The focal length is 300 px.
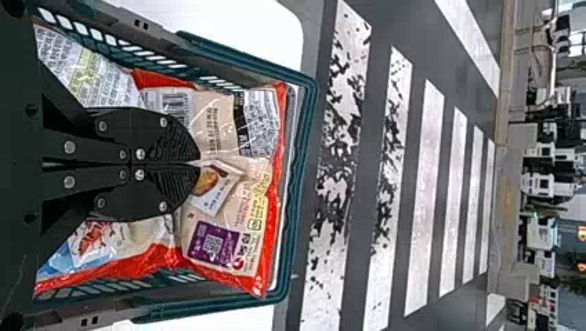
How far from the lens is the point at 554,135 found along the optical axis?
6.871 m

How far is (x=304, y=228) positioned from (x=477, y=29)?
4180mm

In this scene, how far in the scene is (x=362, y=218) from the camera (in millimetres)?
2133

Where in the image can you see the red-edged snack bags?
[256, 221]

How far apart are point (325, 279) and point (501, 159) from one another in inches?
202.28

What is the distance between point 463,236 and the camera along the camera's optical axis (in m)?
4.034

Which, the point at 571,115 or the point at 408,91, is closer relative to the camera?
the point at 408,91

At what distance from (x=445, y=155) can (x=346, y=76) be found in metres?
2.047

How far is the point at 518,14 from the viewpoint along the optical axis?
18.815 feet

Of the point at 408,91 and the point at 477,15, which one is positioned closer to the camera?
the point at 408,91

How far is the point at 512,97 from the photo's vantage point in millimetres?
5658

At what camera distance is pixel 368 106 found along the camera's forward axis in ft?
6.989

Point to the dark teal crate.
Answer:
(295, 192)

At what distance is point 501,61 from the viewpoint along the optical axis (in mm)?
5363

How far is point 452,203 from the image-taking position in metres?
3.619

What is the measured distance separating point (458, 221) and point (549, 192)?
5092mm

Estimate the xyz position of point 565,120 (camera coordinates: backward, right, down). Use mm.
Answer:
(-7017, 6442, -1030)

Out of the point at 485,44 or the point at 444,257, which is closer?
the point at 444,257

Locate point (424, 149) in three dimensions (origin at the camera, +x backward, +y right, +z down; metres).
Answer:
(-2.916, 1.285, -0.142)
